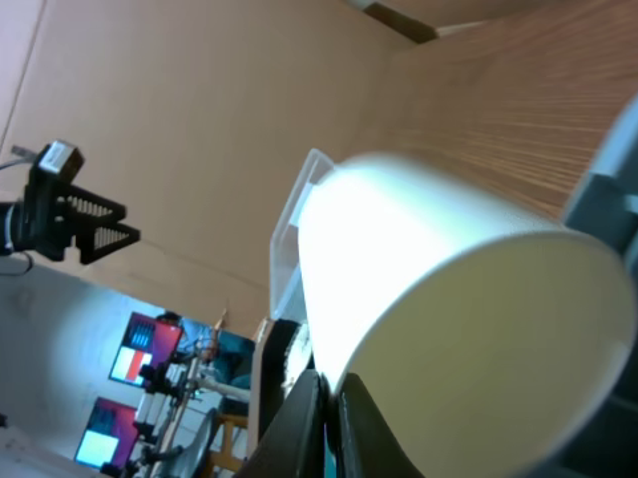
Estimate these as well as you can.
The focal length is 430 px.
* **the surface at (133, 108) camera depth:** 94 cm
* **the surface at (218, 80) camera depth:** 94 cm
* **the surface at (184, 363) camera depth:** 313 cm
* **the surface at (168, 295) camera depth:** 109 cm
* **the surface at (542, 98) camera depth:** 34 cm
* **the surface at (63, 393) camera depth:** 364 cm
